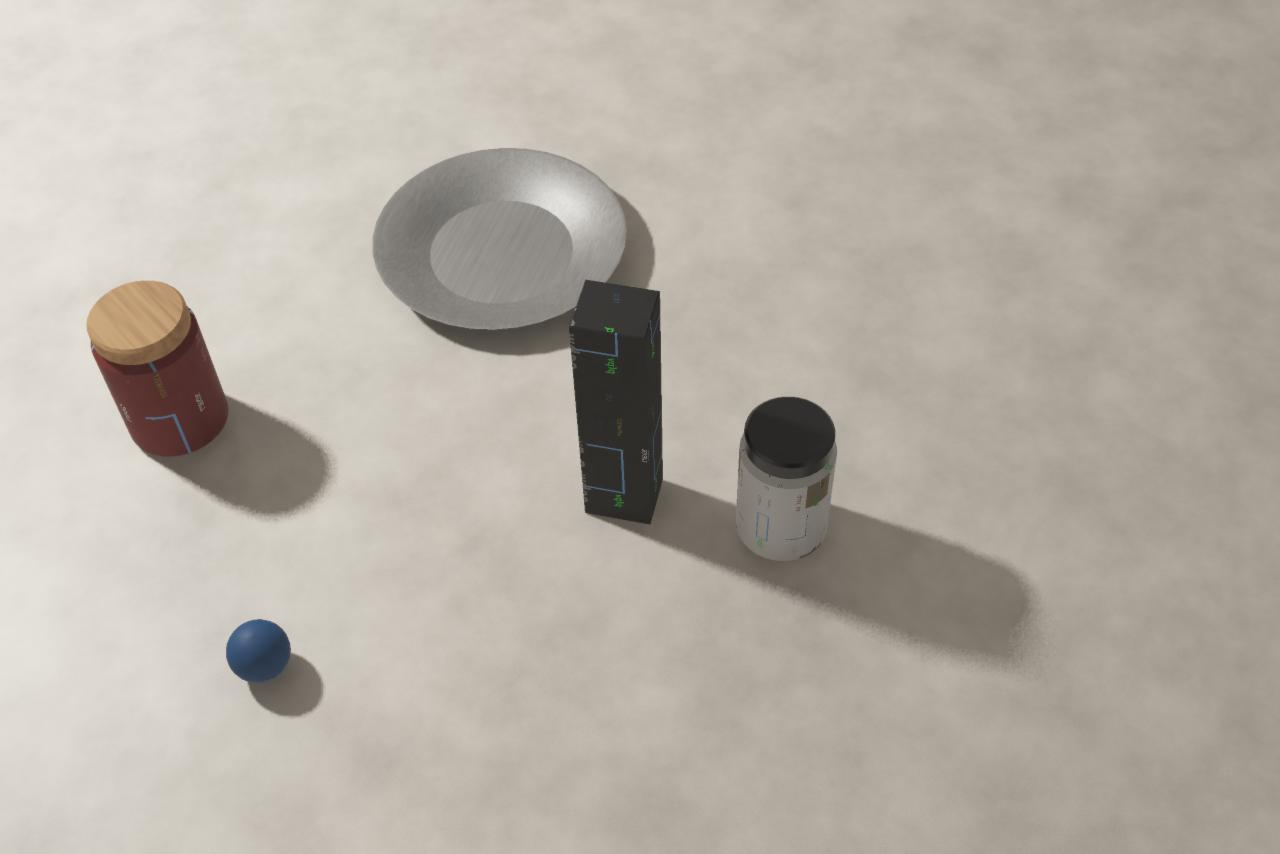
<question>Checking: how far is the ball at (258, 651) from my camera right now?</question>
<answer>Approximately 92.9 centimetres</answer>
<question>Checking: how far is the box at (618, 398) from my camera right now?</question>
<answer>Approximately 92.2 centimetres</answer>
<question>Checking: how far is the spot at (227, 200) from my camera right now?</question>
<answer>Approximately 122.3 centimetres</answer>
<question>Checking: how far is the jar at (157, 367) from my camera right now?</question>
<answer>Approximately 99.1 centimetres</answer>
<question>Checking: how far is the spot at (1034, 16) from my camera right now?</question>
<answer>Approximately 134.4 centimetres</answer>
<question>Checking: how far is the spot at (529, 187) from my camera right now?</question>
<answer>Approximately 121.1 centimetres</answer>
<question>The spot at (536, 530): less than 55 centimetres from camera? (Y/N)</question>
<answer>N</answer>
